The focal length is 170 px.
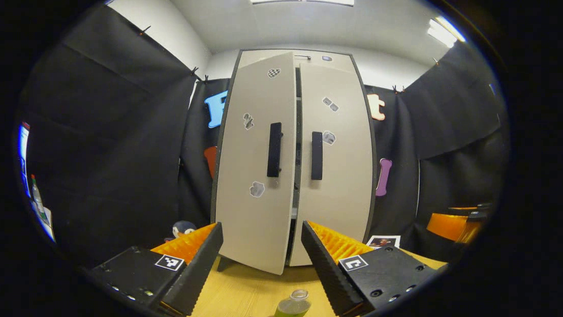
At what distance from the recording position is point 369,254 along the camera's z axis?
76mm

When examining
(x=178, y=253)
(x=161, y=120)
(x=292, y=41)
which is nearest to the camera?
(x=178, y=253)

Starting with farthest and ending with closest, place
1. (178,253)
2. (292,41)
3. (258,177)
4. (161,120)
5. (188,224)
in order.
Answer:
(292,41) → (161,120) → (188,224) → (258,177) → (178,253)

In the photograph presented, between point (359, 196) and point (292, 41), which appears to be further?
point (292, 41)

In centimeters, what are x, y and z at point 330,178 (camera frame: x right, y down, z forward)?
(13.3, 6.1, 42.2)

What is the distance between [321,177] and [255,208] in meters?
0.187

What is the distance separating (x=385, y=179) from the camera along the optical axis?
904 mm

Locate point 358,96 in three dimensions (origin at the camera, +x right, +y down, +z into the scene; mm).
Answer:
(277, -239, 484)

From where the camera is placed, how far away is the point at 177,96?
92.0cm

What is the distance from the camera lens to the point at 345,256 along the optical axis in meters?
0.085

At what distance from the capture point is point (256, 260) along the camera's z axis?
367 millimetres

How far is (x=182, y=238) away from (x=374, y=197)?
51.7 cm

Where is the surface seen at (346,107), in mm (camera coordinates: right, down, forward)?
(210, -180, 464)

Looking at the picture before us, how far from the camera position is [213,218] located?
0.440 m

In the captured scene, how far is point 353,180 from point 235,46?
2.583m

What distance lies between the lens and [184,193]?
37.93 inches

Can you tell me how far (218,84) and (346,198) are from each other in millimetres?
1365

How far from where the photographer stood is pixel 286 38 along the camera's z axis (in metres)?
1.700

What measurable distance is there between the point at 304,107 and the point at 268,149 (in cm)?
17.4

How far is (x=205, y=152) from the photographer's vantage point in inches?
41.74

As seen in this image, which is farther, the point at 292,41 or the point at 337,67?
the point at 292,41

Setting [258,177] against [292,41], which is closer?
[258,177]

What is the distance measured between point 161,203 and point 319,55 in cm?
125.0
